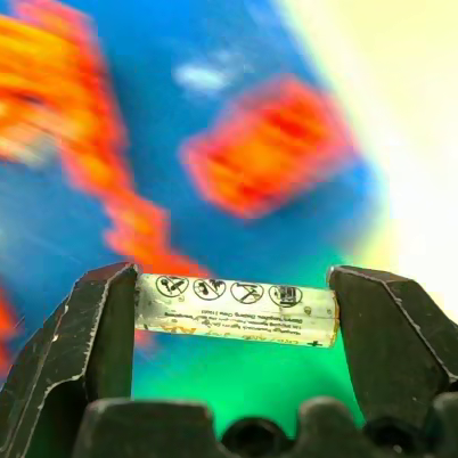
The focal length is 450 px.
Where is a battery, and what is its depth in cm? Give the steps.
Position in the image: (236, 311)
Edge pixels: (234, 338), (239, 280)
Span in the image = √((239 − 234)² + (338 − 280)²) = 58 px
True span ≈ 1.3 cm
Depth = focal length × true span ÷ span in the image = 450 × 1.3 ÷ 58 = 10.1 cm
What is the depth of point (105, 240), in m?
0.205
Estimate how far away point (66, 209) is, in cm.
20.4
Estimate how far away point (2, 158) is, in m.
0.200
